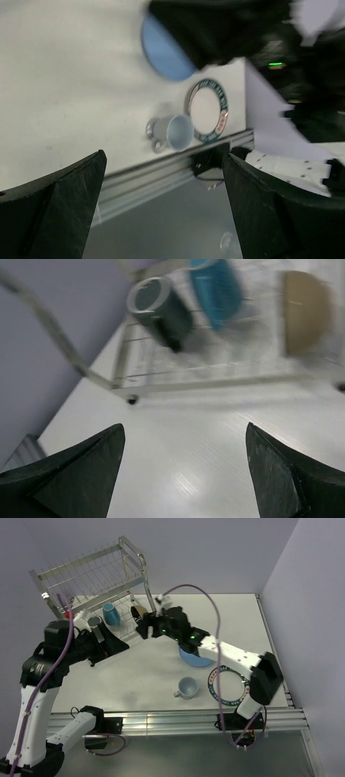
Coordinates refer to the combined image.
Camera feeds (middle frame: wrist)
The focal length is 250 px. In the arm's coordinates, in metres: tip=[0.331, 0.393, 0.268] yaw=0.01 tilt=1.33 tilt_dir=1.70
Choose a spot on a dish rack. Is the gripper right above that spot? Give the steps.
Dish rack: at (238, 382)
Spot straight below the gripper: (267, 478)
Error right in the picture ≈ -0.022 m
Error up in the picture ≈ 0.145 m
Picture right, in the arm's axes = (cos(yaw), sin(yaw)) = (cos(0.01), sin(0.01)) = (1.000, 0.010)
Picture up, in the arm's axes = (-sin(yaw), cos(yaw)) = (-0.010, 1.000)
Move = error right × picture right + error up × picture up = -0.022 × (1.000, 0.010) + 0.145 × (-0.010, 1.000) = (-0.023, 0.145) m
New position = tip + move = (0.331, 0.393) + (-0.023, 0.145) = (0.308, 0.538) m
Length of the move = √((-0.023)² + 0.145²) = 0.147 m
Lined up (within 0.02 m)? 0.147 ≥ 0.02, so no
